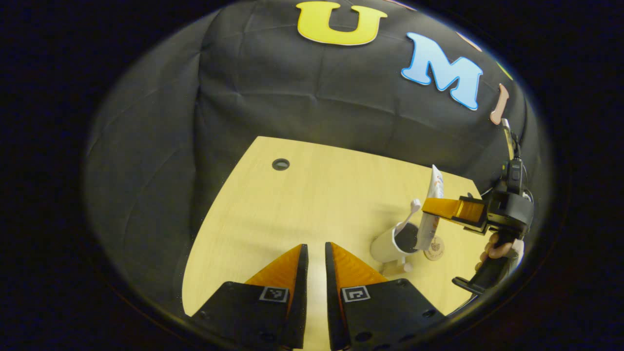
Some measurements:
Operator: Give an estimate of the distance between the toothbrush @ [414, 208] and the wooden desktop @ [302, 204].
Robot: That's roughly 28.0 centimetres.
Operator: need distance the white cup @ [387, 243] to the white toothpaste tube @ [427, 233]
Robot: Estimated: 9.5 centimetres.
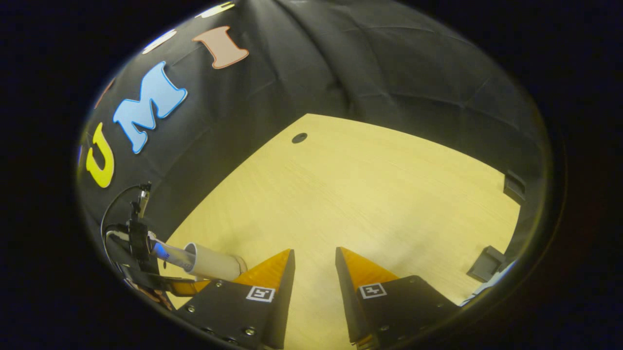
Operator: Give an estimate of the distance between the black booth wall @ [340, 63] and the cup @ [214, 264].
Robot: That's roughly 75.5 centimetres.
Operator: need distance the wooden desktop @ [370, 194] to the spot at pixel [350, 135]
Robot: Estimated: 20.4 centimetres.
